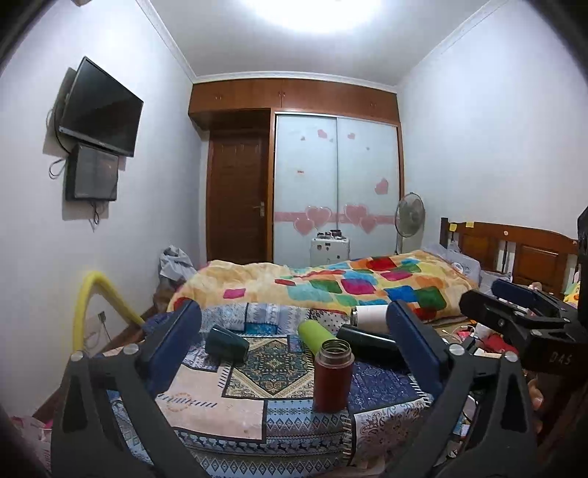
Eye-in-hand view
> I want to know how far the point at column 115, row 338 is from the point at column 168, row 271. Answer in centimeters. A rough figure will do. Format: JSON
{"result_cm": 77}
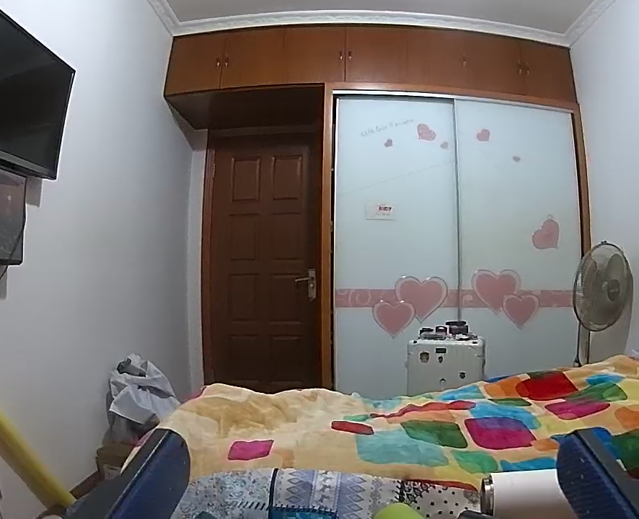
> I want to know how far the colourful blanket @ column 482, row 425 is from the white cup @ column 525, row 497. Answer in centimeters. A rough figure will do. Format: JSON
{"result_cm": 54}
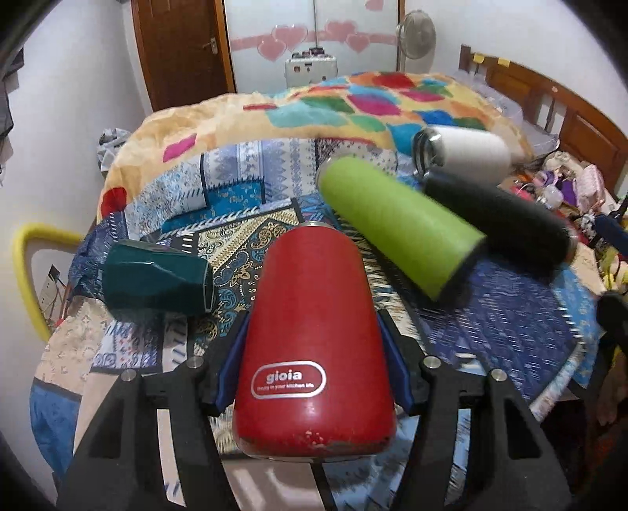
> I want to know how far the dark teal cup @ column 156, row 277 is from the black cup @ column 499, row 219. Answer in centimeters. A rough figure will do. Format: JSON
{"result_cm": 30}
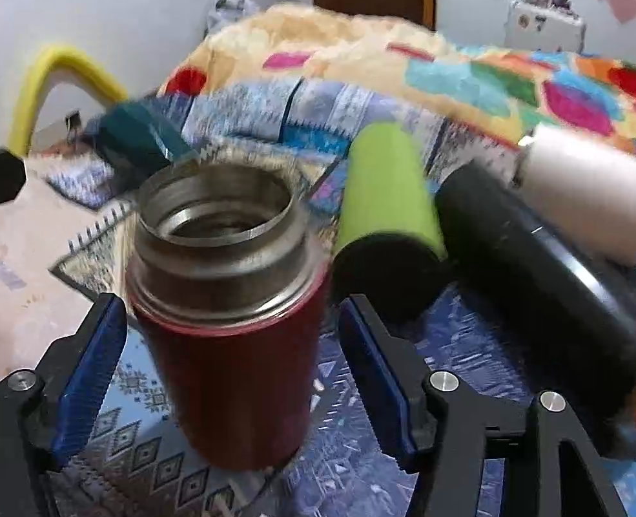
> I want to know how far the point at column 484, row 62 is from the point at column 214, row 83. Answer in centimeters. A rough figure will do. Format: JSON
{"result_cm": 53}
